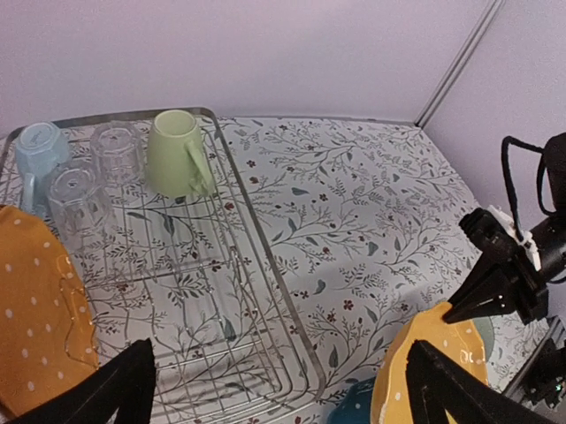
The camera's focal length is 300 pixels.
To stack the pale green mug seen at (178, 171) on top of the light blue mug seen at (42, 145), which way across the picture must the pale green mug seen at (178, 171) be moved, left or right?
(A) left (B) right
A

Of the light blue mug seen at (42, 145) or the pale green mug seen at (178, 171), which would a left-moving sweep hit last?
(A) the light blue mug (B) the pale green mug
A

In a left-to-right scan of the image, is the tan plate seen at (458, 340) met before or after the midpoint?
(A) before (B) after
B

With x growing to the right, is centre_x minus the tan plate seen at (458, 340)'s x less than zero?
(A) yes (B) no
A

